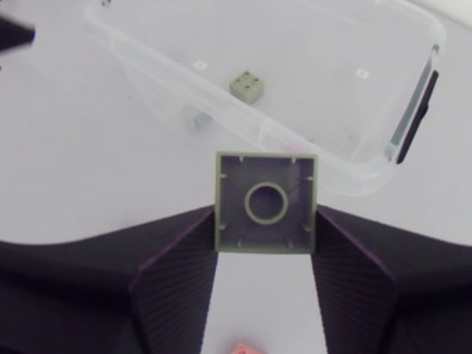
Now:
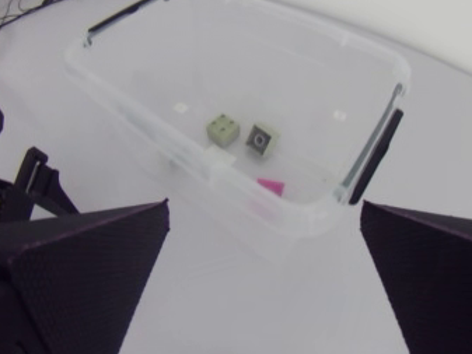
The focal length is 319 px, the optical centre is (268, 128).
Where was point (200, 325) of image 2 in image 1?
[230, 289]
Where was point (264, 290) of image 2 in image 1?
hidden
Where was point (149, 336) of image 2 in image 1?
hidden
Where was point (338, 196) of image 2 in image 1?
[389, 155]
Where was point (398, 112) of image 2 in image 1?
[435, 73]
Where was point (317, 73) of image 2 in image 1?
[348, 30]
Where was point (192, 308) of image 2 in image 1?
[221, 272]
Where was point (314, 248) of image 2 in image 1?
[342, 207]
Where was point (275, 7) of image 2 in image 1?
out of view
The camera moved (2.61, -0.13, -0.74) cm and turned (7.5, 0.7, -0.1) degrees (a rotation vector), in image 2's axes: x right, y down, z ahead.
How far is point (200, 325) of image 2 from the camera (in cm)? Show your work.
Same point in image 1: (230, 289)
Lens distortion: too large to triangulate
Depth: about 26.6 cm
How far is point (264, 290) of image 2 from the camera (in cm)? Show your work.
Same point in image 1: hidden, so can't triangulate
Depth: about 29.5 cm
